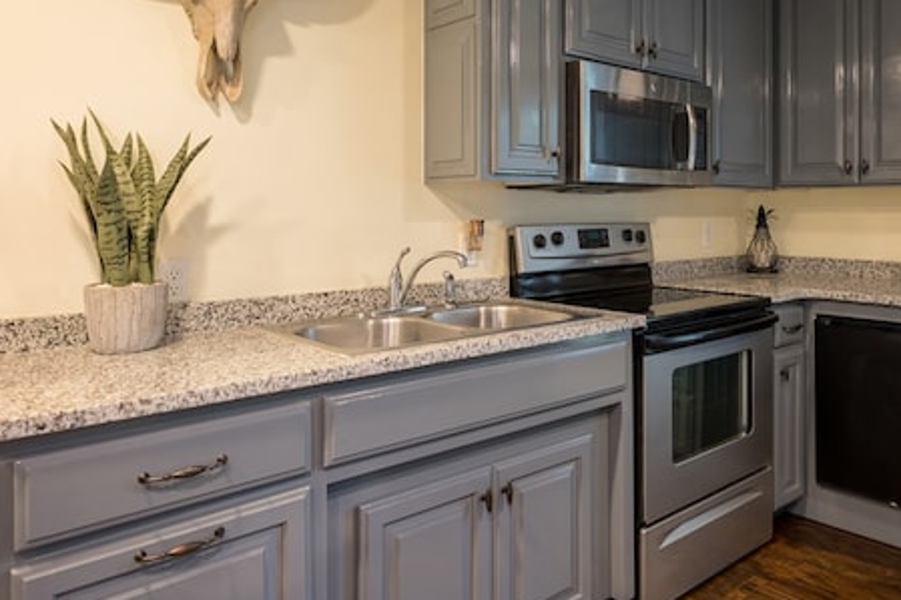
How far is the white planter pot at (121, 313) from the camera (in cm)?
156.0
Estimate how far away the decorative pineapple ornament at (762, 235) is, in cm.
349.6
